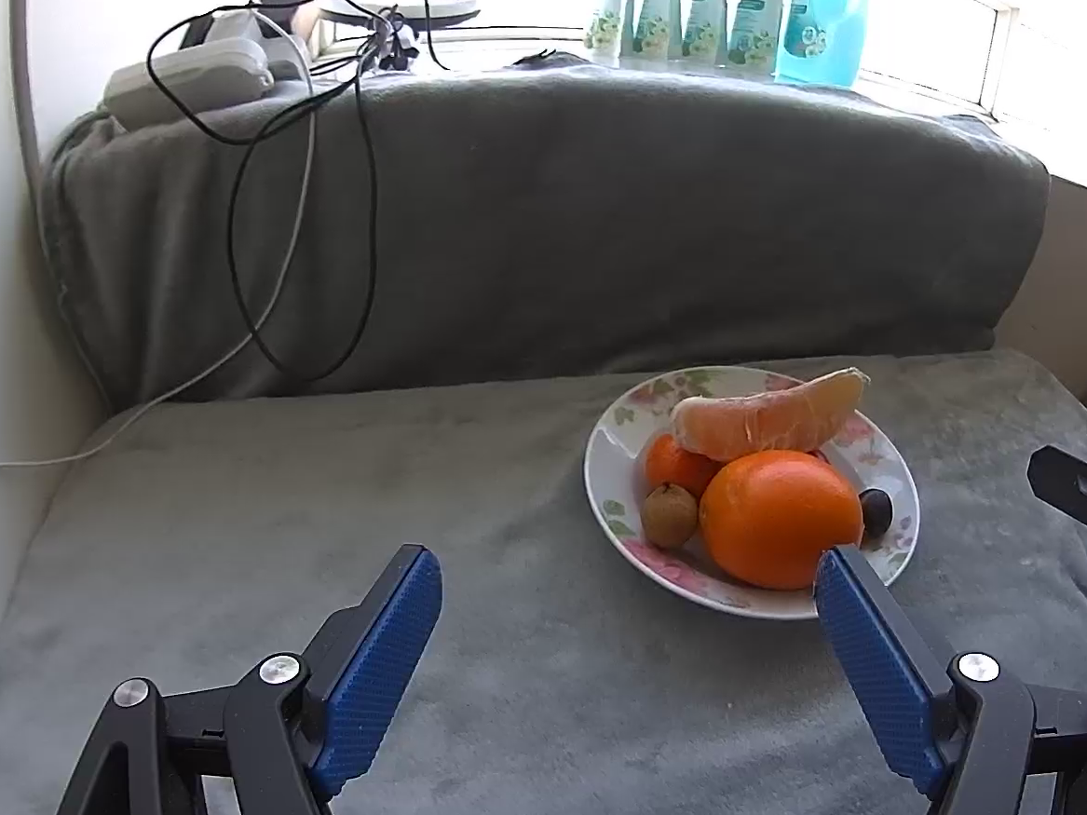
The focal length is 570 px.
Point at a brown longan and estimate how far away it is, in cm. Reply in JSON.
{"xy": [669, 515], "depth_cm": 25.1}
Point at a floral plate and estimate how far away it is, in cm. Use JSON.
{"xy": [892, 473], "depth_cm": 29.7}
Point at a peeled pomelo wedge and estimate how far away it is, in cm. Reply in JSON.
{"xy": [771, 412], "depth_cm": 27.8}
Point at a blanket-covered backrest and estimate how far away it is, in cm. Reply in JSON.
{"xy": [548, 225], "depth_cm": 34.4}
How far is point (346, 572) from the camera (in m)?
0.249
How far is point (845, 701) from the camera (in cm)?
21.3
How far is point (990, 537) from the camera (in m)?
0.292
